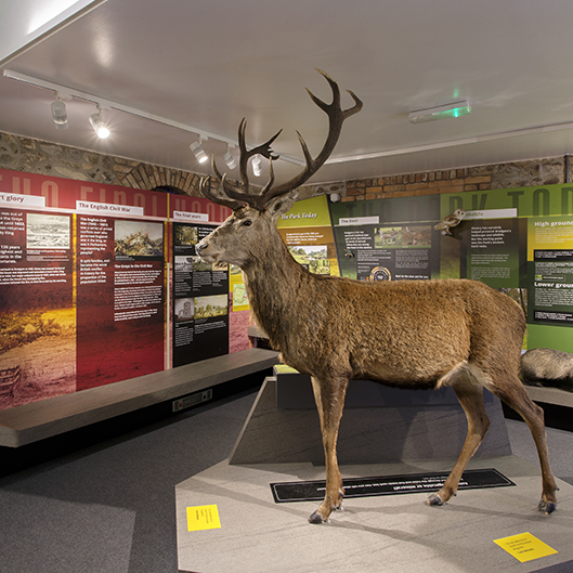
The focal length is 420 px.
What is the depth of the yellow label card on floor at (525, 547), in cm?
185.2
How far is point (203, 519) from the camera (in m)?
2.05
